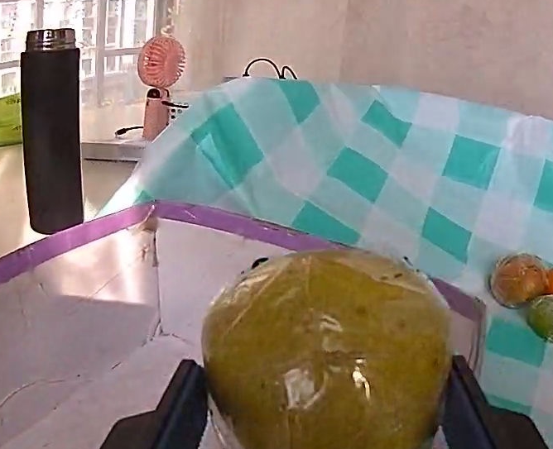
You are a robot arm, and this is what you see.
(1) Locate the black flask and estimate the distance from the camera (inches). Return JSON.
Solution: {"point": [50, 131], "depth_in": 19.3}
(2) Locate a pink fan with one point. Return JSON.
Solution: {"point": [162, 85]}
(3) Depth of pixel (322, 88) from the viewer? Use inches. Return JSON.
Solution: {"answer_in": 20.8}
